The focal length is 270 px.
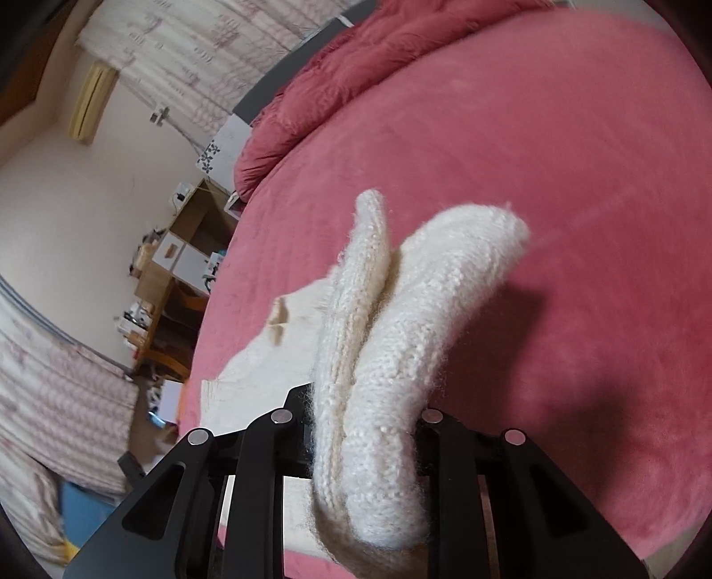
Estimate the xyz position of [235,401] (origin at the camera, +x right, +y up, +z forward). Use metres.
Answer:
(-0.155, -0.135, 0.310)

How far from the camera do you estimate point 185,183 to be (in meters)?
1.88

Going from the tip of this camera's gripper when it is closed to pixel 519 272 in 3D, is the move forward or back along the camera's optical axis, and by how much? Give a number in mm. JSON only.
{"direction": "forward", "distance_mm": 58}

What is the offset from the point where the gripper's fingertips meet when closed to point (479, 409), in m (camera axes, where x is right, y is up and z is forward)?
(0.082, -0.040, 0.032)

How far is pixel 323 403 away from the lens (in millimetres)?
84

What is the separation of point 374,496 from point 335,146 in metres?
0.71

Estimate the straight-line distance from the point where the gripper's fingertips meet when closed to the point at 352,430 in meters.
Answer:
0.06

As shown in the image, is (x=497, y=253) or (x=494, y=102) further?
(x=494, y=102)

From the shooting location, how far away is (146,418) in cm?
118.8

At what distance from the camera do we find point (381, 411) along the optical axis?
0.08m

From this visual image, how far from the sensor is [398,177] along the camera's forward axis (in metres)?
0.35

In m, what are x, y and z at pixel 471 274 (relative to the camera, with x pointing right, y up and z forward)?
(0.045, 0.009, 0.102)

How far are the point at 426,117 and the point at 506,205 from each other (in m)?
0.29

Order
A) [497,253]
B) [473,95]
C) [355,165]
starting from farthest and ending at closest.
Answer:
[355,165]
[473,95]
[497,253]

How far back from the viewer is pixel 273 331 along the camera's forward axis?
1.105 feet

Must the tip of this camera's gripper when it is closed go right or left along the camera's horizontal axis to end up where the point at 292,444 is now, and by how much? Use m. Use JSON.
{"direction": "left", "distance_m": 0.021}

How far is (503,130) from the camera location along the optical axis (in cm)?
26.2

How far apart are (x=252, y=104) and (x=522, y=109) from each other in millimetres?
1776

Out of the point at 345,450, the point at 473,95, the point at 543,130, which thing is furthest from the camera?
the point at 473,95

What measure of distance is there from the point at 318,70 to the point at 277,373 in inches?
54.04

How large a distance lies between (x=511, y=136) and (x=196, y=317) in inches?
71.94

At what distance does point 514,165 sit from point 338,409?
285 millimetres

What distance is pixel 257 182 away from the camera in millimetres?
1100

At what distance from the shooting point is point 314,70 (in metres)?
1.03

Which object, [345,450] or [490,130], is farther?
[490,130]

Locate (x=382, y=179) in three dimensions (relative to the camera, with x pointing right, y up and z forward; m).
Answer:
(0.038, 0.175, 0.380)
